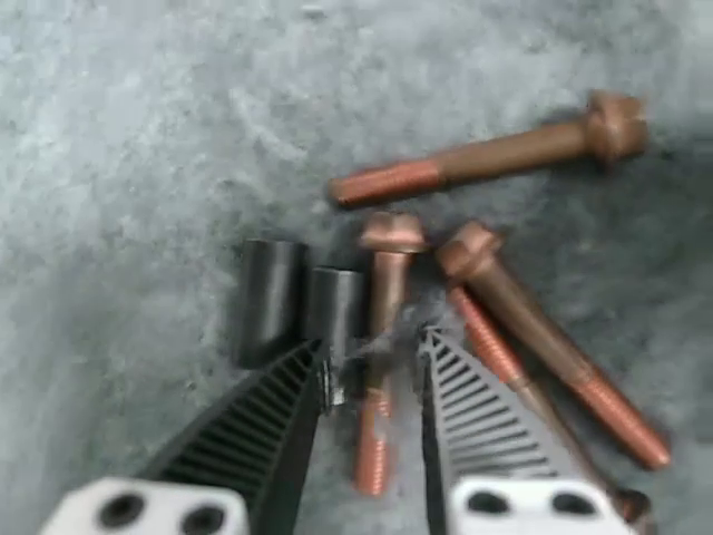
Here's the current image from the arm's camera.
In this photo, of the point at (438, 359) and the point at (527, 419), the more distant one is the point at (438, 359).
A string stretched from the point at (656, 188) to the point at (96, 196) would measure 15 cm.
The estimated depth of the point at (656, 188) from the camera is 12 cm.
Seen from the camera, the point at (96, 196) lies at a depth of 15 cm.
